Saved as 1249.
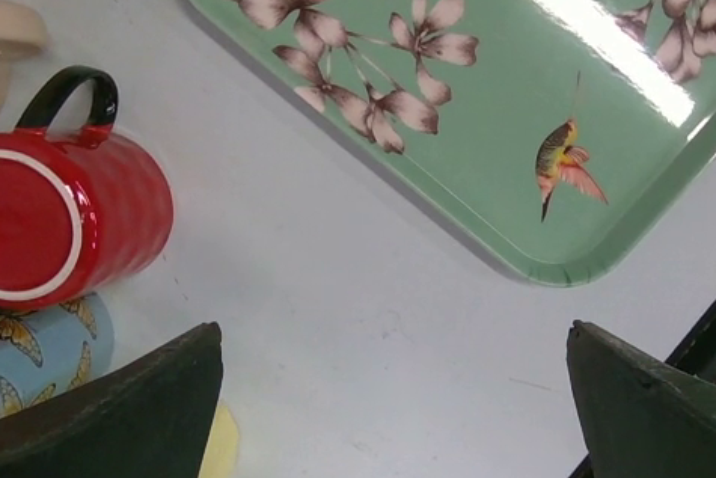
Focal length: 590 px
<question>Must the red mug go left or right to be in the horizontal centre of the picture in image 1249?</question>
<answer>right</answer>
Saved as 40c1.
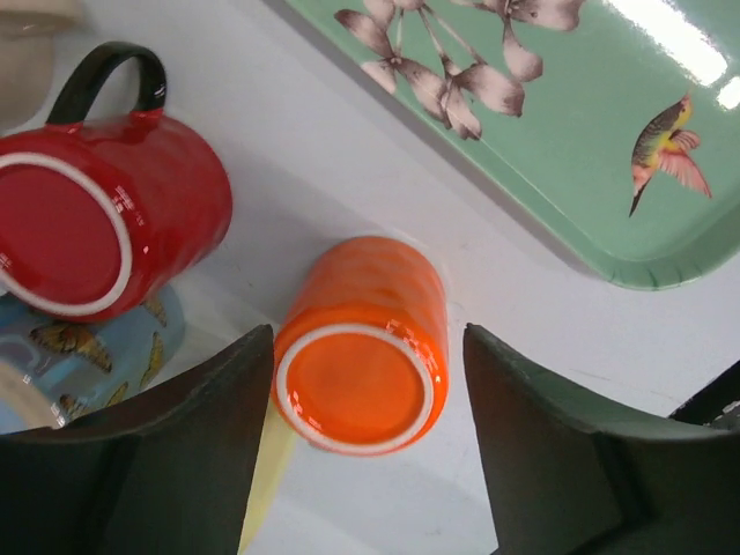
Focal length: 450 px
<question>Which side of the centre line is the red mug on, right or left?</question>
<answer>left</answer>
